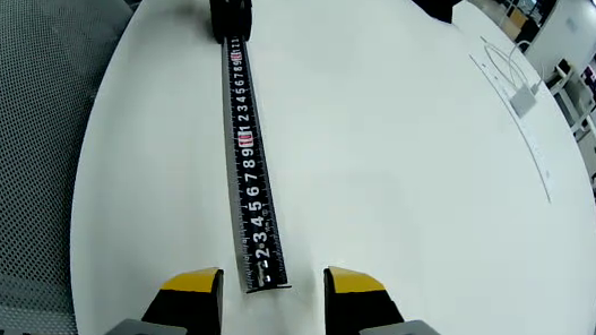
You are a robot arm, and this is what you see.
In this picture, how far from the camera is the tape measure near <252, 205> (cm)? about 14 cm
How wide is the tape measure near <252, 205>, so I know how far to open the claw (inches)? about 1 in
